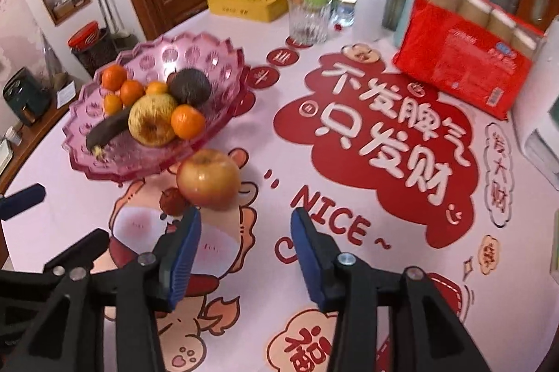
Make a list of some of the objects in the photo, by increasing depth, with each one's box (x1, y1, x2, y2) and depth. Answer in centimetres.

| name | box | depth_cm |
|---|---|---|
| red yellow apple | [177, 149, 241, 210] | 22.2 |
| orange | [171, 104, 206, 140] | 26.1 |
| yellow pear | [128, 94, 178, 147] | 27.3 |
| pink glass fruit bowl | [63, 33, 247, 183] | 28.3 |
| avocado | [169, 68, 212, 107] | 28.6 |
| orange | [146, 81, 168, 95] | 31.0 |
| orange | [101, 64, 127, 92] | 31.8 |
| orange | [103, 94, 123, 116] | 31.9 |
| orange | [119, 80, 145, 106] | 32.6 |

